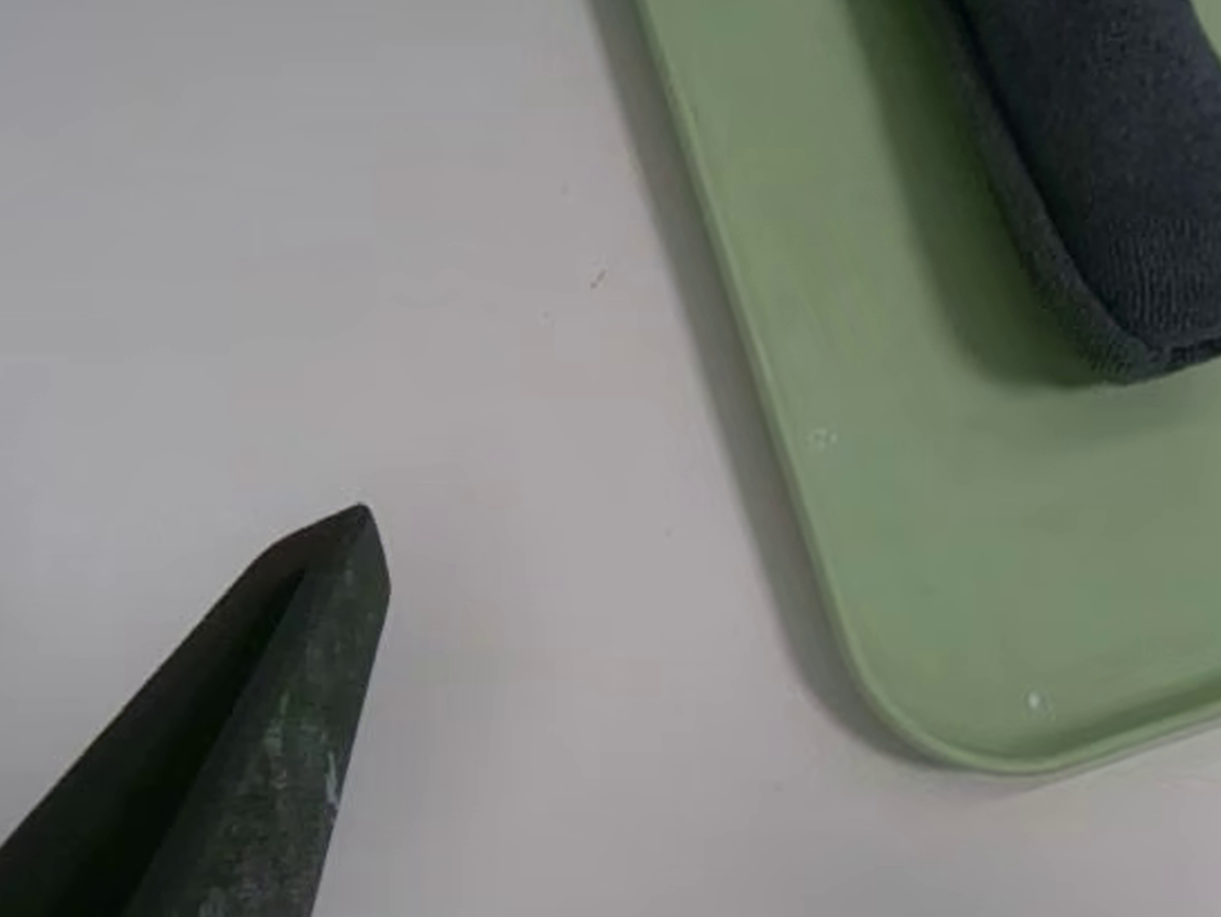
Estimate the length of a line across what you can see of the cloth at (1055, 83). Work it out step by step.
Actual size ≈ 4.6 cm
Edge pixels: (972, 115), (1201, 28)
Size in pixels = √((1201 − 972)² + (115 − 28)²) = 245 px
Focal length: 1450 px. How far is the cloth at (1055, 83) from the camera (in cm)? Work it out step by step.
Distance from the camera = focal length × actual size / size in pixels = 1450 × 4.6 / 245 = 27.2 cm
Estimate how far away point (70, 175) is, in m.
0.27
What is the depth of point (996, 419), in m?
0.29
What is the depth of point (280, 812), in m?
0.10
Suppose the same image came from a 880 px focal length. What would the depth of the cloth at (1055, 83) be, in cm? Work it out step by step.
Distance from the camera = focal length × actual size / size in pixels = 880 × 4.6 / 245 = 16.5 cm
